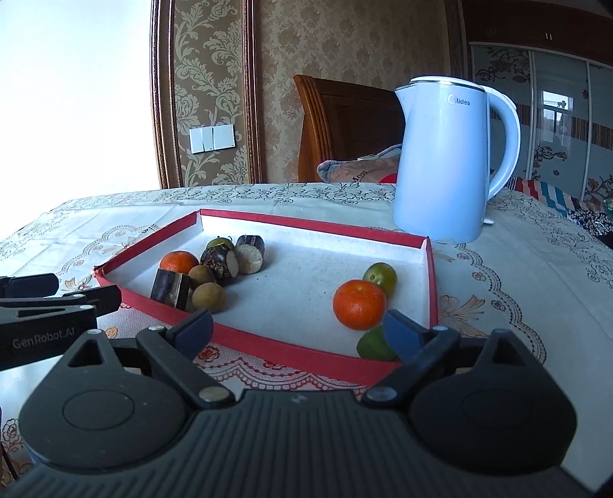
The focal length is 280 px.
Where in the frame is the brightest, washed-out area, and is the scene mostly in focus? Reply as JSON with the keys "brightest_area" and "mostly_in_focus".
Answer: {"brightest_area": "upper left", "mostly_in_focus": true}
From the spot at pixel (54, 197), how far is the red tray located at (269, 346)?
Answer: Looks like 1034 mm.
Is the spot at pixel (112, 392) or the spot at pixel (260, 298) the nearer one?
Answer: The spot at pixel (112, 392) is closer.
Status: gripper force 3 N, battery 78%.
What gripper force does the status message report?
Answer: 3 N
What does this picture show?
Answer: A black gripper faces a table with a patterned cloth, where a white tray with a red rim holds fruit-like objects and a pale blue kettle stands behind it.
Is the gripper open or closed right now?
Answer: The gripper is open, with its two fingers spread apart.
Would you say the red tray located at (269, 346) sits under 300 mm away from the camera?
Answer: Yes
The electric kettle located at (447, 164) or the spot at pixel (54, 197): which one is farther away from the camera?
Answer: The spot at pixel (54, 197) is further.
